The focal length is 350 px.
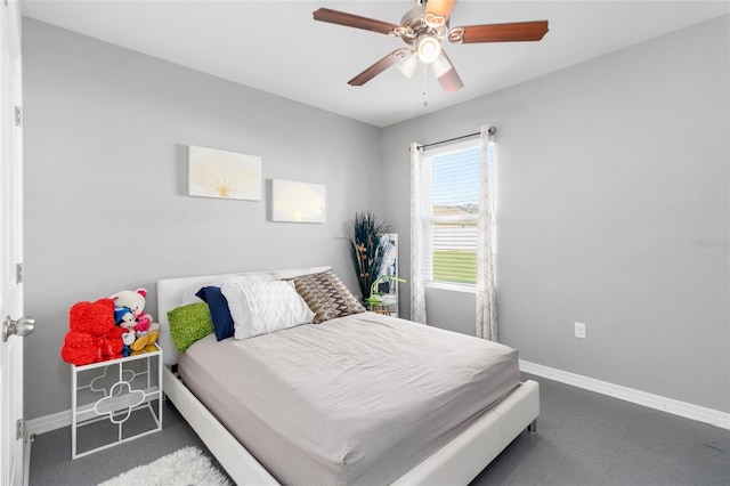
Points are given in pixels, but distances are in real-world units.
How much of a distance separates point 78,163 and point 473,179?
11.1ft

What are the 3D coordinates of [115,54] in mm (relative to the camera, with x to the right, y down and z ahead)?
(-1855, -1405, 2627)

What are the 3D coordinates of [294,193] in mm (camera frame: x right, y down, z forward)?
(-723, -511, 3637)

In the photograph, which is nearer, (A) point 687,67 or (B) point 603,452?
(B) point 603,452

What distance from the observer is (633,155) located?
2.70m

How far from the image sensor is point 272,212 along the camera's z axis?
3477mm

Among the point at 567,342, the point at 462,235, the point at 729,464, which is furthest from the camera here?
the point at 462,235

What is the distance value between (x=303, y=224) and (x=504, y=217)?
2.05m

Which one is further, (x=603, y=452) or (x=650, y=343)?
(x=650, y=343)

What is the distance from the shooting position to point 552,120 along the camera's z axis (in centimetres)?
312

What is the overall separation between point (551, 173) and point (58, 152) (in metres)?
3.81

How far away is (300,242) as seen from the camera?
147 inches

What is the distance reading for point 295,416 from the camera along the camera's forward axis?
1491 mm

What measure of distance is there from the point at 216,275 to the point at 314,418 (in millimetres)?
1968

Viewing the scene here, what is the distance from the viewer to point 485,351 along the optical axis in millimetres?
2137

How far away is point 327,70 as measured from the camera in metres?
3.02

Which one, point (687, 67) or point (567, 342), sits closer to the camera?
point (687, 67)

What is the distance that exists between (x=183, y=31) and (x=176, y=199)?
123 cm

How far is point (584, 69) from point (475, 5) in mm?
1367

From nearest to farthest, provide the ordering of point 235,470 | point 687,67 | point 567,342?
1. point 235,470
2. point 687,67
3. point 567,342

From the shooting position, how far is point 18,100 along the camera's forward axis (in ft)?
6.48

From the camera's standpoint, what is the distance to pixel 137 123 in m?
2.71

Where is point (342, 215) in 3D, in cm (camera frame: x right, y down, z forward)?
(-26, -33, 416)
